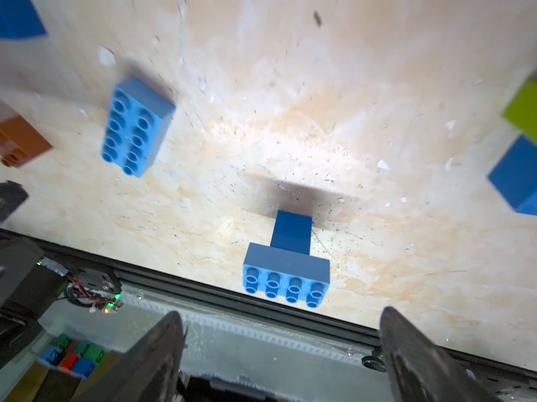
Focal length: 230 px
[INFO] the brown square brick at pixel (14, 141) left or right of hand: Left
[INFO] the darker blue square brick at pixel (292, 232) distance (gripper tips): 3.9 inches
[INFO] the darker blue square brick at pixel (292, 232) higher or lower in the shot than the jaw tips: Higher
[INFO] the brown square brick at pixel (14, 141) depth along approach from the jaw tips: 4.7 inches
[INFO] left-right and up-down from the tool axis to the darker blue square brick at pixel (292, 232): 0.4 inches to the right; 1.0 inches down
